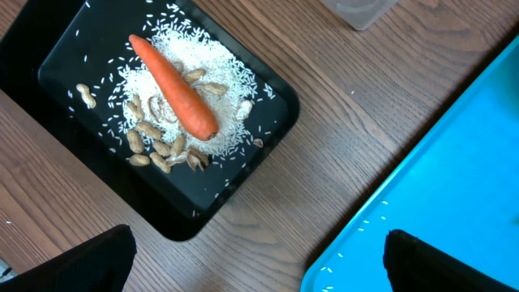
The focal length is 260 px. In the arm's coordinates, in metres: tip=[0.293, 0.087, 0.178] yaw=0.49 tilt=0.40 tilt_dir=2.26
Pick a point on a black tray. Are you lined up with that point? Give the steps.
Black tray: at (44, 51)
Where the gripper would land: (274, 168)
Error right in the image ≈ -0.250 m
Error up in the image ≈ 0.124 m
Image right, in the arm's axes = (cos(yaw), sin(yaw)) = (cos(0.49), sin(0.49)) = (0.882, 0.471)
Image up, in the arm's axes = (-sin(yaw), cos(yaw)) = (-0.471, 0.882)
Move = error right × image right + error up × image up = -0.250 × (0.882, 0.471) + 0.124 × (-0.471, 0.882) = (-0.279, -0.008) m
Target = tip + move = (0.293, 0.087) + (-0.279, -0.008) = (0.014, 0.079) m
Distance to move = √((-0.279)² + (-0.008)²) = 0.279 m
Lined up (within 0.02 m)? 0.279 ≥ 0.02, so no
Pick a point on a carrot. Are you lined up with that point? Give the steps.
Carrot: at (197, 118)
Where the gripper would land: (274, 168)
Error right in the image ≈ -0.068 m
Error up in the image ≈ 0.050 m
Image right, in the arm's axes = (cos(yaw), sin(yaw)) = (cos(0.49), sin(0.49)) = (0.882, 0.471)
Image up, in the arm's axes = (-sin(yaw), cos(yaw)) = (-0.471, 0.882)
Move = error right × image right + error up × image up = -0.068 × (0.882, 0.471) + 0.050 × (-0.471, 0.882) = (-0.084, 0.012) m
Target = tip + move = (0.293, 0.087) + (-0.084, 0.012) = (0.209, 0.099) m
Distance to move = √((-0.084)² + 0.012²) = 0.085 m
Lined up (within 0.02 m)? 0.085 ≥ 0.02, so no
